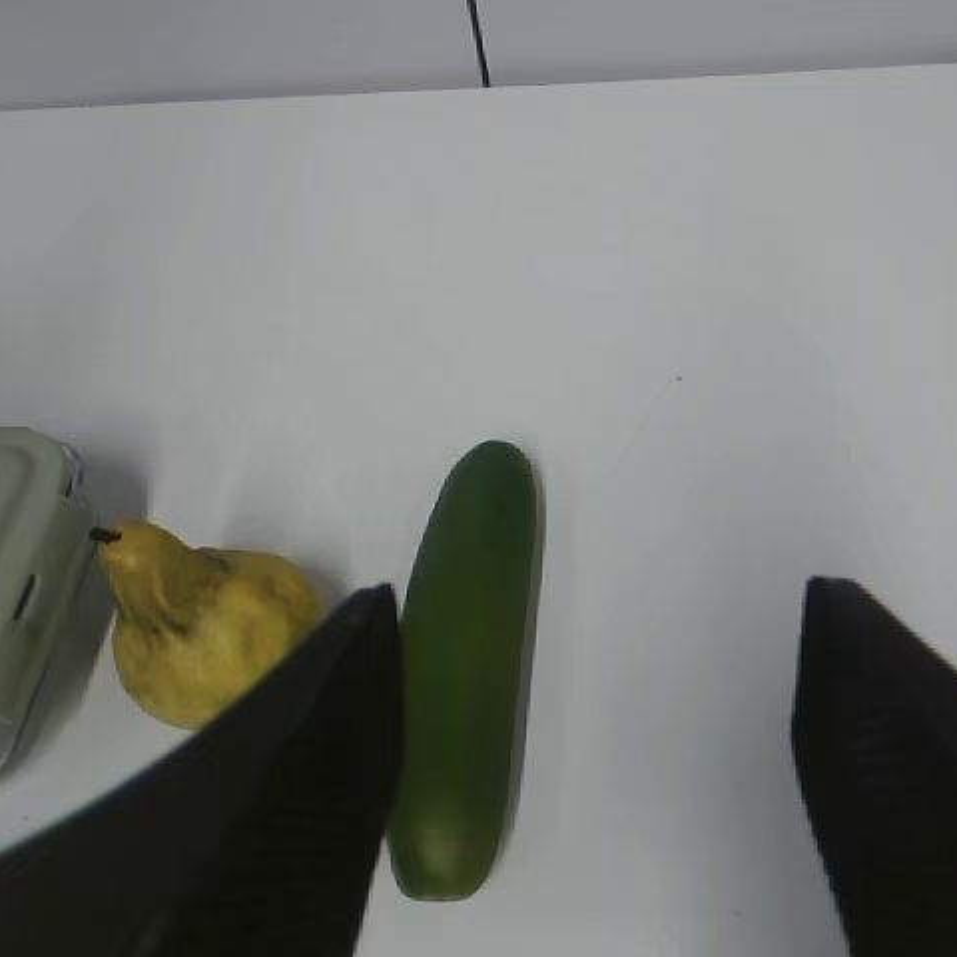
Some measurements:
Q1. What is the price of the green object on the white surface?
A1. The price of the green object cannot be determined from the photo.

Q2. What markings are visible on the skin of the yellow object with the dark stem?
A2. Darker, brownish patches

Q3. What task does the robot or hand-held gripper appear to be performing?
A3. The open gripper appears to be positioned over a white surface to pick up or place one of the items there.

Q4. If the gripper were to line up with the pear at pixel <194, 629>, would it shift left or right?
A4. Left

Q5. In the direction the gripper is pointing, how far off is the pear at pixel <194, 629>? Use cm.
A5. Roughly 18.2 cm

